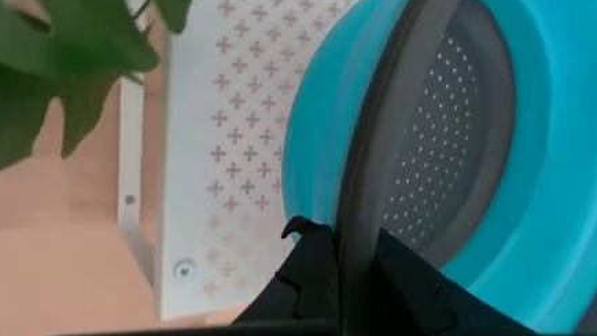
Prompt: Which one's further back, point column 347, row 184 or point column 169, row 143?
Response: point column 169, row 143

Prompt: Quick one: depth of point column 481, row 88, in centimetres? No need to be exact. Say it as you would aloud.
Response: eighteen centimetres

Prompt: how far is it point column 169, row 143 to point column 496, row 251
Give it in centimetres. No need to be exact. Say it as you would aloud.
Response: fifteen centimetres

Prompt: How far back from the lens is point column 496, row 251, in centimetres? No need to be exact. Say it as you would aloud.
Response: twenty centimetres

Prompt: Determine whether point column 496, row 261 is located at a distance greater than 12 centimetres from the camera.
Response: yes

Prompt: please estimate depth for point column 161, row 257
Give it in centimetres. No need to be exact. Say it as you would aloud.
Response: twenty centimetres

